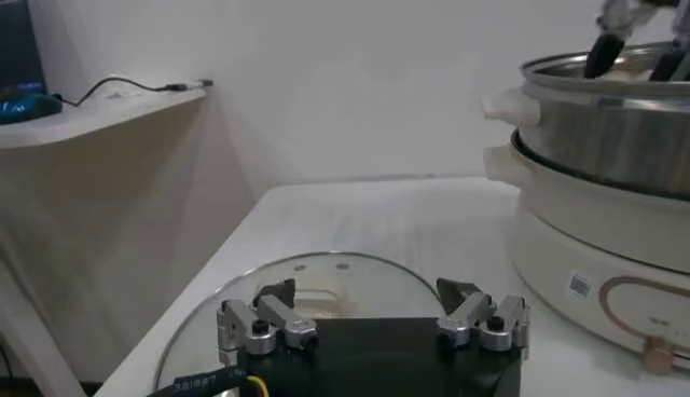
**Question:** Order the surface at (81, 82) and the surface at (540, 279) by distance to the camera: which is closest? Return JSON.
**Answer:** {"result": "surface at (540, 279)"}

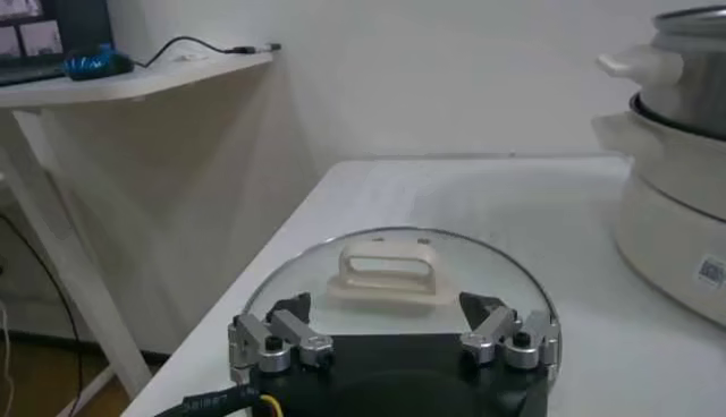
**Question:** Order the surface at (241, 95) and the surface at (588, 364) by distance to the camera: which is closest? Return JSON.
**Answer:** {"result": "surface at (588, 364)"}

